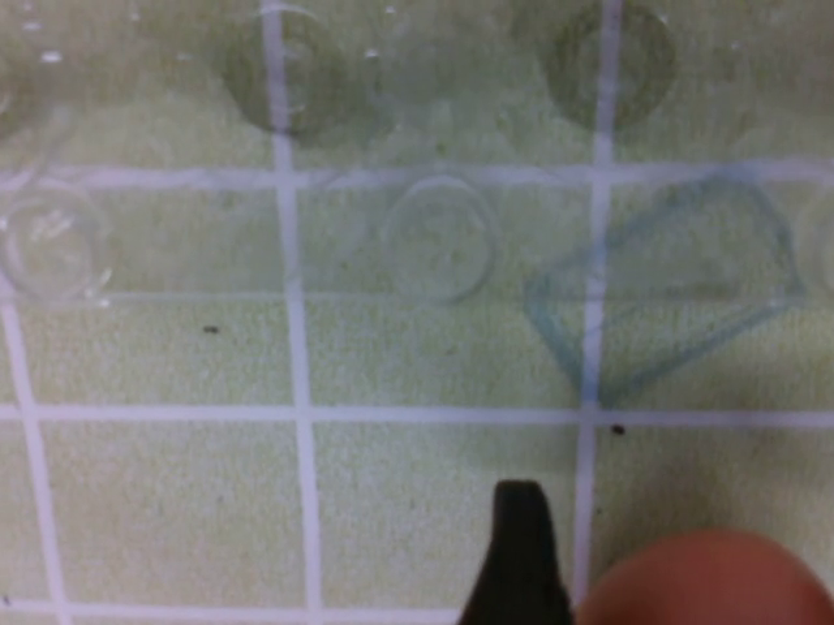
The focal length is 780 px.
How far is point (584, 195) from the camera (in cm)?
12.9
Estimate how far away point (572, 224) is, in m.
0.130
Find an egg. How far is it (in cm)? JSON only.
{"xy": [710, 576], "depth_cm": 12.2}
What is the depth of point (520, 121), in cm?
12.4
